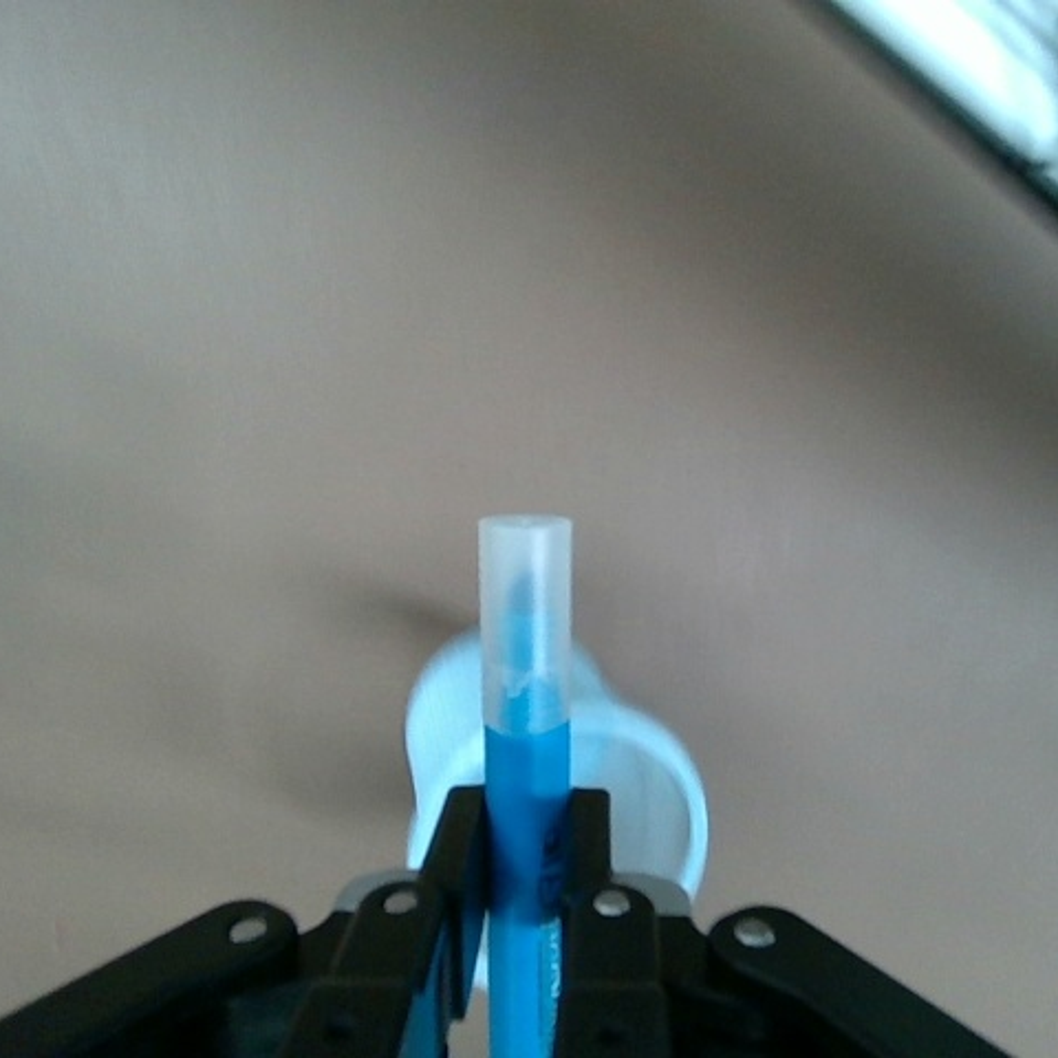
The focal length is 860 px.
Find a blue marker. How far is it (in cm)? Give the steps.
Position in the image: (523, 549)
Edge pixels: (486, 786), (569, 786)
Span in the image = 569 - 486 = 83 px
True span: about 1.5 cm
Depth = focal length * true span / span in the image = 860 * 1.5 / 83 = 15.5 cm
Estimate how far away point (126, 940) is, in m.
0.316
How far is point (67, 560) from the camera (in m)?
0.287
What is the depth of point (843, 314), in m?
0.344
